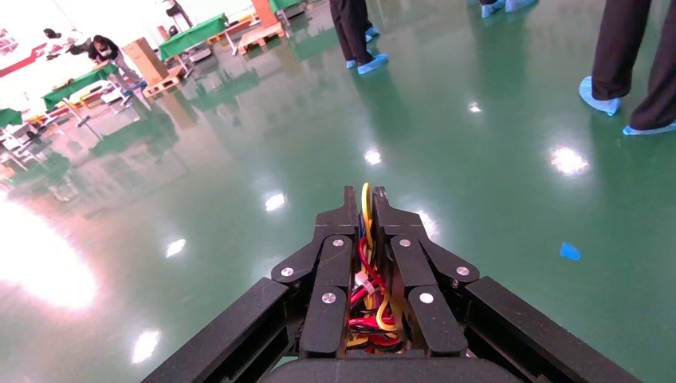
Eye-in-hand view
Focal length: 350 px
From this vantage point, how far off is point 355,48, in metres? Reply in plain English.

Seen from the camera, point 355,48 lies at a depth of 2.84 m.

Say which is more distant from the camera: point 42,281 or point 626,82. Reply in plain English.

When point 42,281 and point 626,82 are compared by camera distance, the farther is point 42,281.

Depth to point 367,62, please. Report lengths in metres. Reply in plain English.

Point 367,62 appears at a camera distance of 2.89 m.

How far is point 20,57 to point 413,60, in metres? Reply in plain English.

The segment joining point 20,57 and point 413,60 has a length of 7.42 m.

What is the depth value of point 413,60, in metres? Reply in plain English.

Measured from the camera, point 413,60 is 2.76 m away.

From this vantage point, how far off is point 20,57, in metres? Reply in plain English.

The z-distance from the camera to point 20,57 is 6.26 m.

So how far is point 355,48 from point 626,82, in metres? Reply in plain English.

distance from point 355,48 to point 626,82 is roughly 1.94 m

the depth at point 61,246, in metres? Reply in plain English.

The z-distance from the camera to point 61,246 is 2.47 m.

